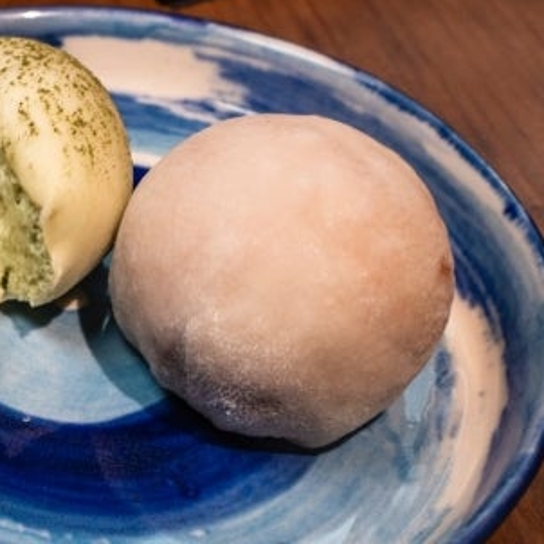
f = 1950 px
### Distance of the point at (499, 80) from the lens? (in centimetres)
46.0 cm

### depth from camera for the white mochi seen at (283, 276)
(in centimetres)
35.3 cm

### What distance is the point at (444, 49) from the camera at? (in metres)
0.467 m

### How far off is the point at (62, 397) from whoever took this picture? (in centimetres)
37.2 cm

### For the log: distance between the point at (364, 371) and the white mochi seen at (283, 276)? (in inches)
0.9 in

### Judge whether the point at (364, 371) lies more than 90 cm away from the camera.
no

